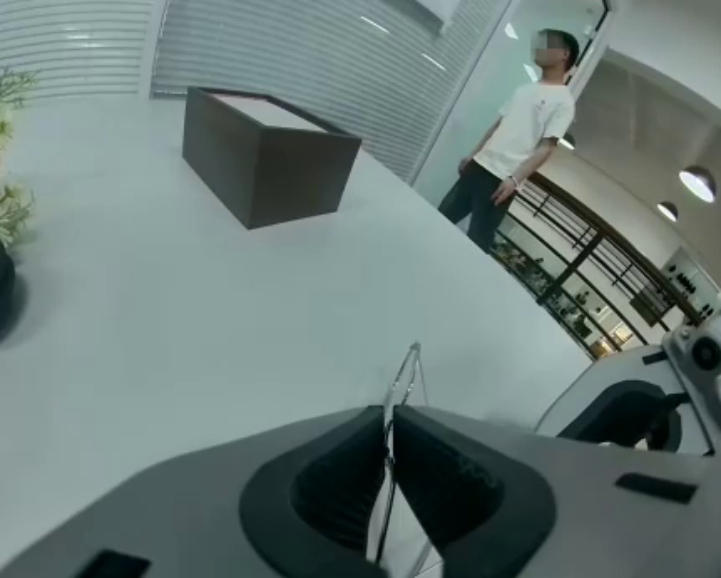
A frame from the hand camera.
- How much distance separates the camera from the spot at pixel (484, 268)?
- The depth is 36.0 cm.
- The spot at pixel (208, 429) is how far from the camera?
- Roughly 11.4 cm from the viewpoint.
- Depth estimate for the spot at pixel (209, 208), please.
- Around 23.6 cm.
- Estimate the distance from the camera to the spot at pixel (414, 501).
- Estimated at 8.2 cm.
- How far apart, point to point, are the spot at pixel (209, 208) and the spot at pixel (414, 501)?
- Just about 28.6 cm.
- Order the spot at pixel (470, 131) and the spot at pixel (250, 297) by distance to the camera: which is closest?
- The spot at pixel (250, 297) sits closer.
